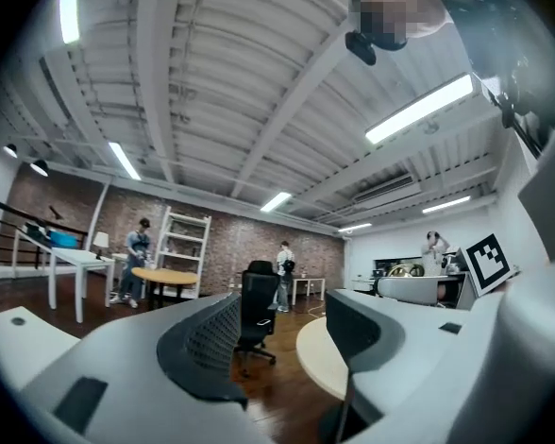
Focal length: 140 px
The distance separating the chair near (259, 307) and the spot at (191, 130) is roughly 2.80 metres.
The chair near (259, 307) sits 1.55 metres from the camera.
Between the spot at (191, 130) and the spot at (193, 228), the one that lies farther from the camera is the spot at (193, 228).
Looking through the camera, the spot at (361, 281) is about 3.27 metres away.
The depth of the spot at (170, 260) exceeds that of the spot at (342, 98) by 1.75 metres.
For the spot at (163, 208) versus the spot at (406, 174), closer to the camera is the spot at (406, 174).
distance from the spot at (406, 174) to the spot at (170, 260) is roughly 5.81 metres
